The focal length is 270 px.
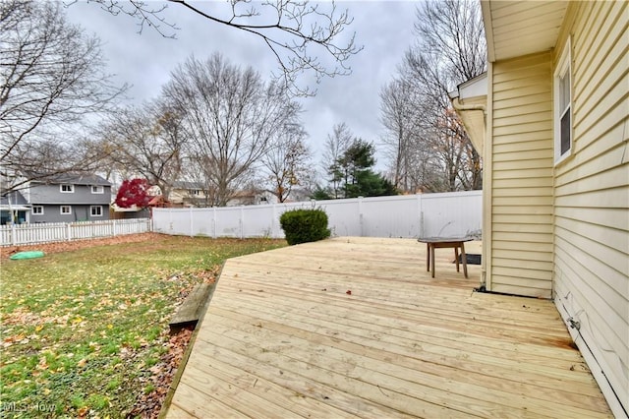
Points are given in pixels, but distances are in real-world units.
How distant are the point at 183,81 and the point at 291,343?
1734 cm

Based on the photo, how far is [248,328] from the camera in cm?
245

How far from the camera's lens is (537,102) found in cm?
278

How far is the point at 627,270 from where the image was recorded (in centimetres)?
121

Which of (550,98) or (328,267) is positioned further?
(328,267)

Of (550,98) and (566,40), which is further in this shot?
(550,98)

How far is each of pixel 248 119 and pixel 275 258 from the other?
13.0m

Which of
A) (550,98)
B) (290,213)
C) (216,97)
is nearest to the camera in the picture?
(550,98)

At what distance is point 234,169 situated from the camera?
674 inches

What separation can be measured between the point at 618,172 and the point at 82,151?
40.0ft

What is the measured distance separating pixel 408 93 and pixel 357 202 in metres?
7.61

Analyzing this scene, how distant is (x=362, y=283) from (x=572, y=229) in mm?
2193

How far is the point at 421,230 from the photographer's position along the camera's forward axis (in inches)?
321

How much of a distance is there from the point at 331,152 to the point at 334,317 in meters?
17.5

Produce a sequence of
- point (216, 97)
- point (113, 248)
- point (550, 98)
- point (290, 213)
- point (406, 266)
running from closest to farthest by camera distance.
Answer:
1. point (550, 98)
2. point (406, 266)
3. point (290, 213)
4. point (113, 248)
5. point (216, 97)

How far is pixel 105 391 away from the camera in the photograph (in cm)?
204

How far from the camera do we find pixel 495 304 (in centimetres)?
271

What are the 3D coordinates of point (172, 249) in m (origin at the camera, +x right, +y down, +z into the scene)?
(-5.13, 1.44, 9.80)

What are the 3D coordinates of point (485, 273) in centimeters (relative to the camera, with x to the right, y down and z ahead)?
(198, 75, 316)

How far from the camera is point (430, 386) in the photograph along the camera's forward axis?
1.55 metres

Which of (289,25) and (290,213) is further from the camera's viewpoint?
(290,213)

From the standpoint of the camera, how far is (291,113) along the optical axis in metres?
16.6

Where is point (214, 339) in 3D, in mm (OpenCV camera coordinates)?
(-834, 1088, 2270)
